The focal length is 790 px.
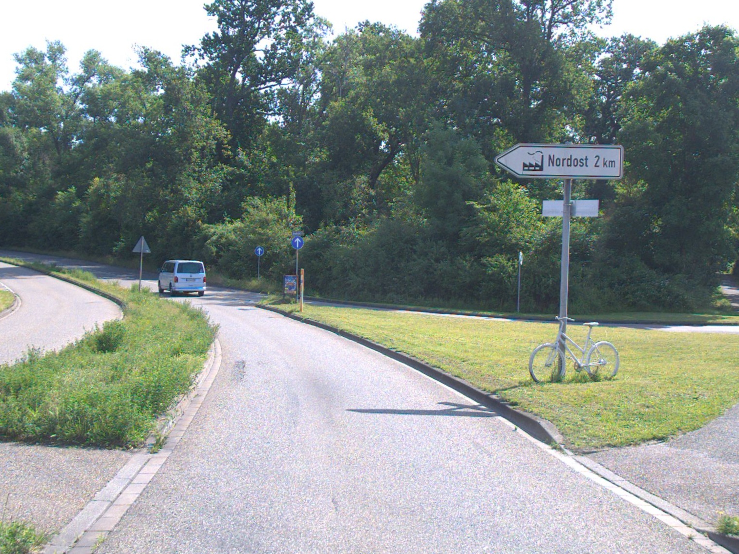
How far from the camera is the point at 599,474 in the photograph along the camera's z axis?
7.24 meters

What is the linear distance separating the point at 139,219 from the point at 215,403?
57863 millimetres

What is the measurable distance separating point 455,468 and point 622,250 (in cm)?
4251

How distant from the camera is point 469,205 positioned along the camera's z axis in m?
46.2

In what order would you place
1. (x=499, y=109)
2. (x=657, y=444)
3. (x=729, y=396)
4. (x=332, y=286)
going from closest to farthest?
(x=657, y=444) < (x=729, y=396) < (x=332, y=286) < (x=499, y=109)

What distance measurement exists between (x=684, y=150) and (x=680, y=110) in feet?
7.89

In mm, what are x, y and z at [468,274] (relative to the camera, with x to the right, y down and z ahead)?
(5368, -151, 42905)

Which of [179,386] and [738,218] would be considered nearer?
[179,386]

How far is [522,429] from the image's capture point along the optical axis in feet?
30.7

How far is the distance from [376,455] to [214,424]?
2283 mm

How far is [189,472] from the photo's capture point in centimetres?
680

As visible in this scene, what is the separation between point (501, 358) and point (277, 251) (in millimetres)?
36778

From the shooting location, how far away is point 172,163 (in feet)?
230

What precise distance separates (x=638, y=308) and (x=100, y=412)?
38.0 metres

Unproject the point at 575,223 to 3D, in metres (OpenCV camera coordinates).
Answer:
(11.37, -2.82, 43.55)

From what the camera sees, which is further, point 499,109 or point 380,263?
point 499,109

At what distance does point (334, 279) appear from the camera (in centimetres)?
5001

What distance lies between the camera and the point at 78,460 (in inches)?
268

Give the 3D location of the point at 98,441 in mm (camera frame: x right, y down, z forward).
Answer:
(-2403, 1393, 6978)

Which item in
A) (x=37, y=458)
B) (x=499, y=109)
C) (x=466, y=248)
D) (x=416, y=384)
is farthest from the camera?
(x=499, y=109)

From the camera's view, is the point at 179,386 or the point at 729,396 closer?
the point at 179,386

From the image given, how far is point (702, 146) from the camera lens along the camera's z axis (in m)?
45.4

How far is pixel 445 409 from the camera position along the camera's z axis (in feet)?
35.3
